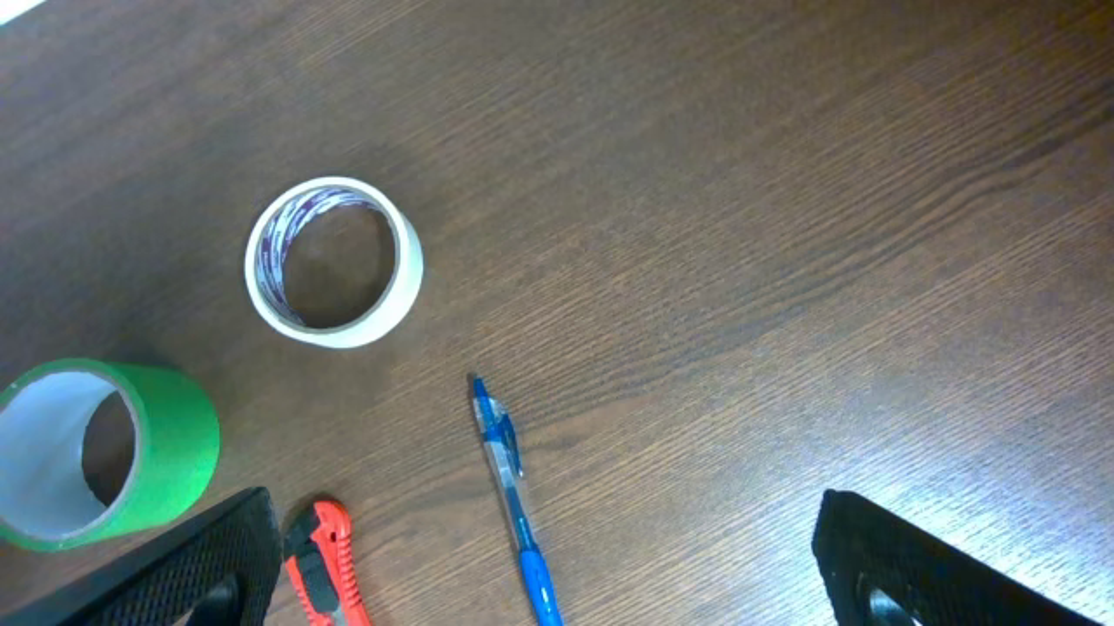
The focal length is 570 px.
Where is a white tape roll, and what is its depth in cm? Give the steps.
Position in the image: (326, 192)
Edge pixels: (271, 205), (392, 326)
Size in the image = sqrt((392 - 271)^2 + (326 - 205)^2) = 171 px
True size: about 9.3 cm
Distance = focal length * true size / size in the image = 570 * 9.3 / 171 = 31.0 cm
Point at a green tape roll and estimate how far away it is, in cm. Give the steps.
Position in the image: (56, 519)
Edge pixels: (109, 364), (109, 536)
Size in the image = 536 - 364 = 172 px
True size: about 8.0 cm
Distance = focal length * true size / size in the image = 570 * 8.0 / 172 = 26.5 cm
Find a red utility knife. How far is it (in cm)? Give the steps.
Position in the image: (319, 538)
Edge pixels: (289, 574), (352, 561)
Size in the image = sqrt((352 - 289)^2 + (574 - 561)^2) = 64 px
True size: about 3.2 cm
Distance = focal length * true size / size in the image = 570 * 3.2 / 64 = 28.5 cm
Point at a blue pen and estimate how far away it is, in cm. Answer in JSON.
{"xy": [496, 428], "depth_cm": 29.2}
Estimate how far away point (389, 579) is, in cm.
28.9
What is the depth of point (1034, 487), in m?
0.27
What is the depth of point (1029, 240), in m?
0.29
